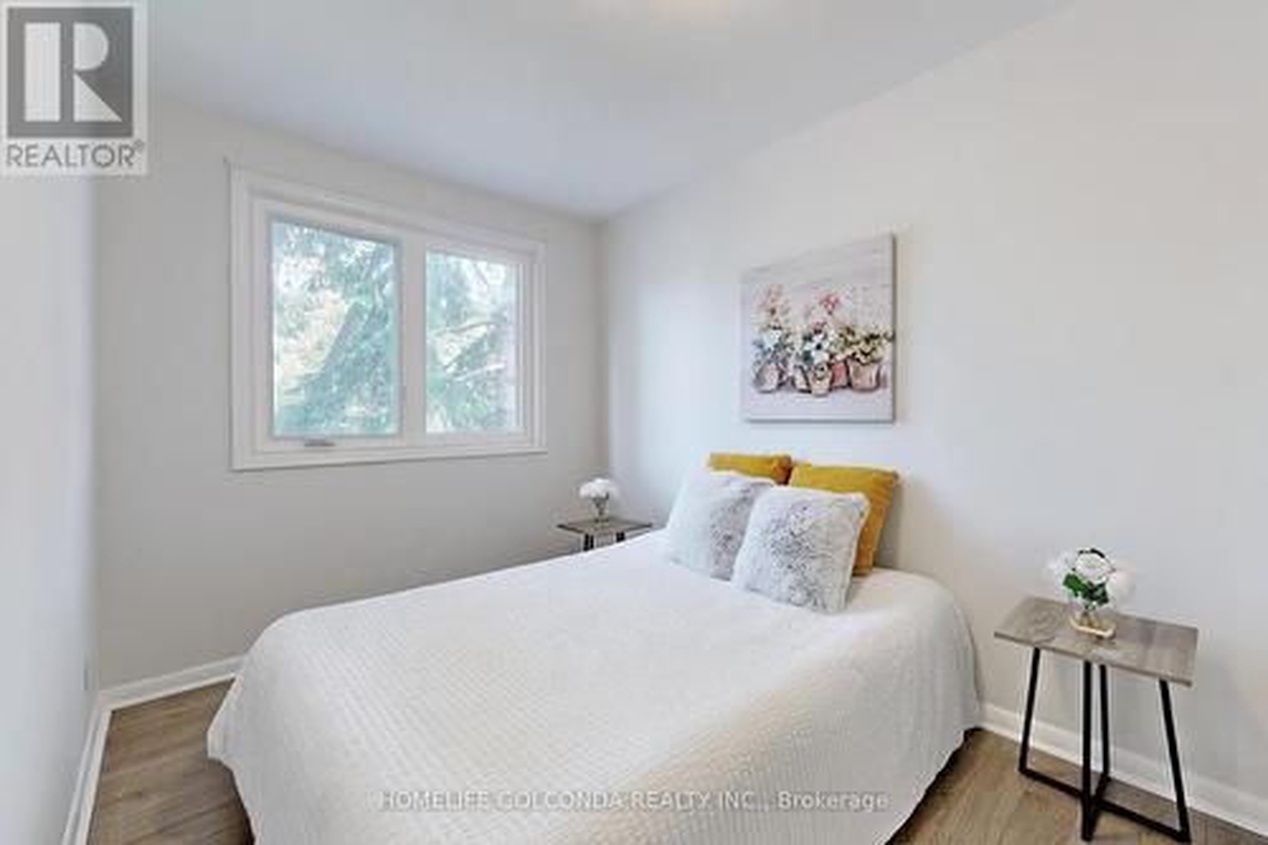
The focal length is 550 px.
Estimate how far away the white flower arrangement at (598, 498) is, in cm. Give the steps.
Edge pixels: (598, 476), (598, 520)
True size ≈ 25.6 cm
Size in the image = 520 - 476 = 44 px
Distance from the camera = focal length · true size / size in the image = 550 · 25.6 / 44 = 320.0 cm
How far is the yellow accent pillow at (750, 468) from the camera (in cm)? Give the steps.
Edge pixels: (710, 453), (792, 471)
True size ≈ 40.4 cm
Size in the image = √((792 - 710)² + (471 - 453)²) = 84 px
Distance from the camera = focal length · true size / size in the image = 550 · 40.4 / 84 = 264.5 cm
